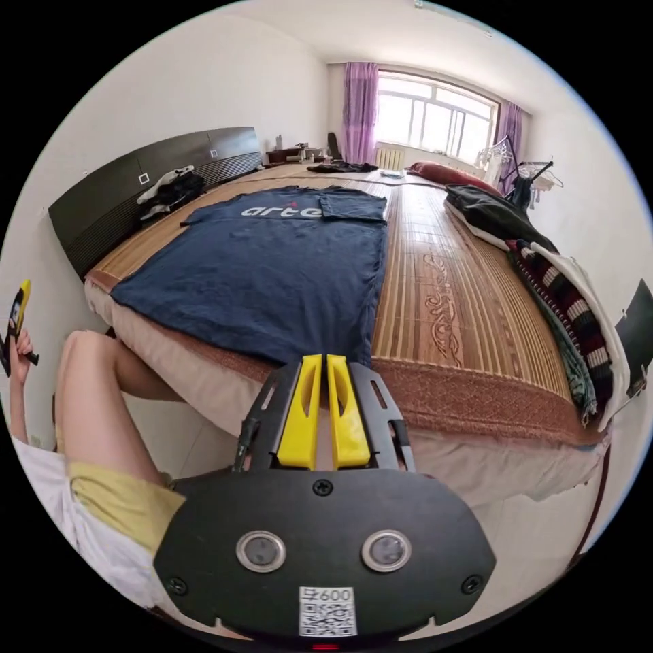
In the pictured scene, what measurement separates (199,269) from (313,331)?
0.330 meters

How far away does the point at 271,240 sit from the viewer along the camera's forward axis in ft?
1.435

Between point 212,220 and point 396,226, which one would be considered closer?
point 396,226

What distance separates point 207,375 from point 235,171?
236.2 centimetres

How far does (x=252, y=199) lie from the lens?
0.698 meters

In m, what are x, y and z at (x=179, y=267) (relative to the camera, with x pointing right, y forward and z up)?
(-0.367, 0.390, 0.169)

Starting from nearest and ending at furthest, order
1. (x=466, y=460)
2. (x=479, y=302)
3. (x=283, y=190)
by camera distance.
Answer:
(x=466, y=460)
(x=479, y=302)
(x=283, y=190)

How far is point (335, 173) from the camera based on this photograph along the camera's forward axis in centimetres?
108.9

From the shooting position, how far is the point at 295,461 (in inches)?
2.23

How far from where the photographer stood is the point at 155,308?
0.301 meters

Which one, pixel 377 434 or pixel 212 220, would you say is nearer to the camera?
pixel 377 434

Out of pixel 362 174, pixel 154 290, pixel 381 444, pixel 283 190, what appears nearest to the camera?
pixel 381 444

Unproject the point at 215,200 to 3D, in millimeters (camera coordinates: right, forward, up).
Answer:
(-588, 800, 730)

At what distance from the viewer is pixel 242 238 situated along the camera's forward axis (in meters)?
0.458

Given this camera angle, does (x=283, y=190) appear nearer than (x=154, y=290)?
No

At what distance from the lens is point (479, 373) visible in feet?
0.607

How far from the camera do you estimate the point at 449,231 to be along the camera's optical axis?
0.433 metres

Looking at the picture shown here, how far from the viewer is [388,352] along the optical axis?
22.9 cm

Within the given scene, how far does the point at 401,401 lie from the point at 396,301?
0.510 ft

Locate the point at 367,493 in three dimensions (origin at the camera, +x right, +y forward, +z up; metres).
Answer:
(0.012, 0.041, -0.043)

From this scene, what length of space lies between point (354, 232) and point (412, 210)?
306 mm

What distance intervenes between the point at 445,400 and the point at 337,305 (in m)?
0.188

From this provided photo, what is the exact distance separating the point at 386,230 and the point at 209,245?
480 mm
